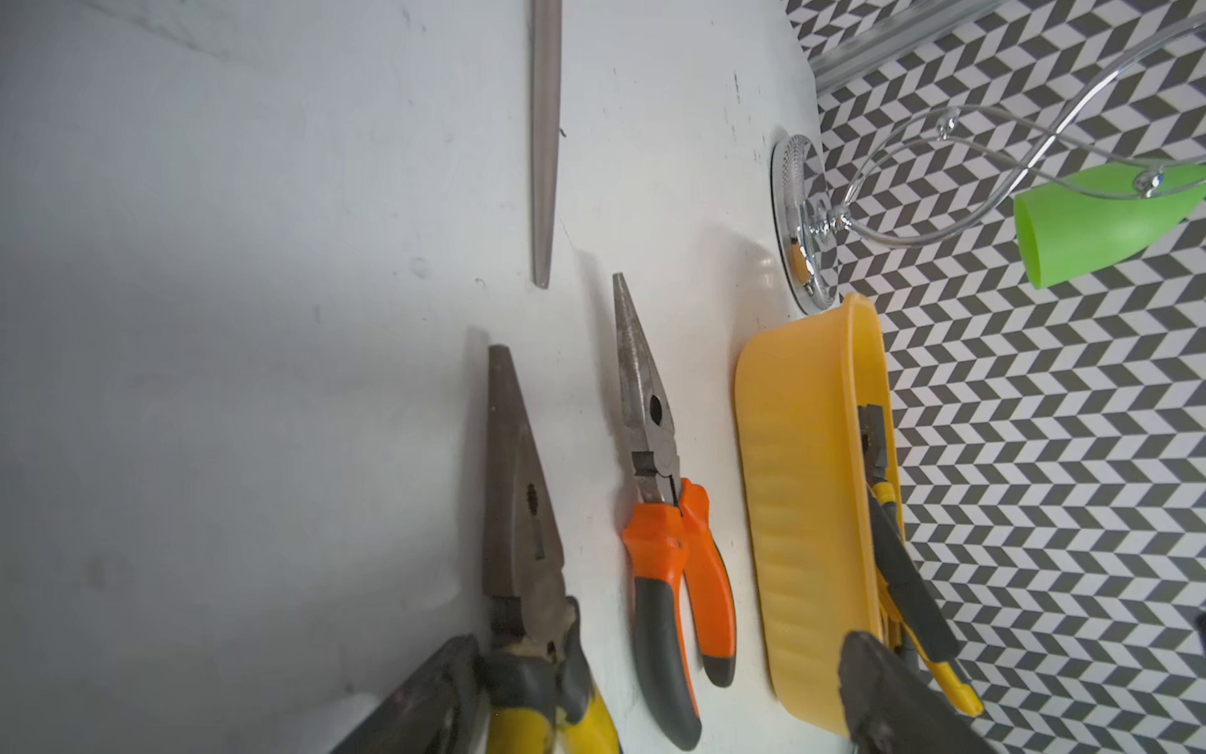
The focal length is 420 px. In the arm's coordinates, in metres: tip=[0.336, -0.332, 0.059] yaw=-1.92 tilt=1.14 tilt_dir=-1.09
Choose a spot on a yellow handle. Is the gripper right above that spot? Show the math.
Yellow handle: pixel (512, 726)
Spot straight below the gripper: (557, 628)
Error right in the image ≈ -0.012 m
Error up in the image ≈ -0.018 m
Image right, in the arm's axes = (cos(yaw), sin(yaw)) = (cos(-1.92), sin(-1.92)) = (-0.342, -0.940)
Image up, in the arm's axes = (-sin(yaw), cos(yaw)) = (0.940, -0.342)
Move = error right * image right + error up * image up = -0.012 * (-0.342, -0.940) + (-0.018) * (0.940, -0.342) = (-0.013, 0.017) m
Goal = tip + move = (0.336, -0.332) + (-0.013, 0.017) = (0.323, -0.315) m
Length of the move = sqrt((-0.013)^2 + 0.017^2) = 0.021 m
Lined up (within 0.02 m)? 0.021 >= 0.02, so no
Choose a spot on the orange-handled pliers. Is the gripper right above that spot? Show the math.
Orange-handled pliers: pixel (668, 535)
Spot straight below the gripper: (557, 628)
Error right in the image ≈ 0.046 m
Error up in the image ≈ 0.021 m
Image right, in the arm's axes = (cos(yaw), sin(yaw)) = (cos(-1.92), sin(-1.92)) = (-0.342, -0.940)
Image up, in the arm's axes = (-sin(yaw), cos(yaw)) = (0.940, -0.342)
Move = error right * image right + error up * image up = 0.046 * (-0.342, -0.940) + 0.021 * (0.940, -0.342) = (0.004, -0.050) m
Goal = tip + move = (0.336, -0.332) + (0.004, -0.050) = (0.340, -0.382) m
Length of the move = sqrt(0.004^2 + (-0.050)^2) = 0.050 m
Lined up (within 0.02 m)? 0.050 >= 0.02, so no
